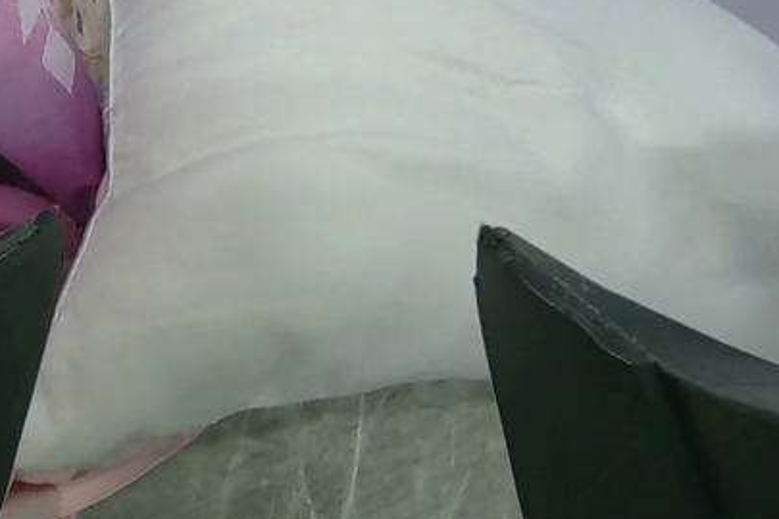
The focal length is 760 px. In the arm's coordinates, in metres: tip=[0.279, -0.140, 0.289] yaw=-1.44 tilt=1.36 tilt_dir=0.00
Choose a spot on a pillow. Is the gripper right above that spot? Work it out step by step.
Pillow: pixel (416, 125)
Going straight down, the gripper lands at: (68, 344)
Error right in the picture ~ 0.106 m
Error up in the picture ~ 0.086 m
Picture right, in the arm's axes = (cos(yaw), sin(yaw)) = (cos(-1.44), sin(-1.44)) = (0.130, -0.991)
Picture up, in the arm's axes = (-sin(yaw), cos(yaw)) = (0.991, 0.130)
Move = error right * picture right + error up * picture up = 0.106 * (0.130, -0.991) + 0.086 * (0.991, 0.130) = (0.099, -0.094) m
Goal = tip + move = (0.279, -0.140) + (0.099, -0.094) = (0.378, -0.234) m
Length of the move = sqrt(0.099**2 + (-0.094)**2) = 0.137 m
Lined up (within 0.02 m)? 0.137 >= 0.02, so no
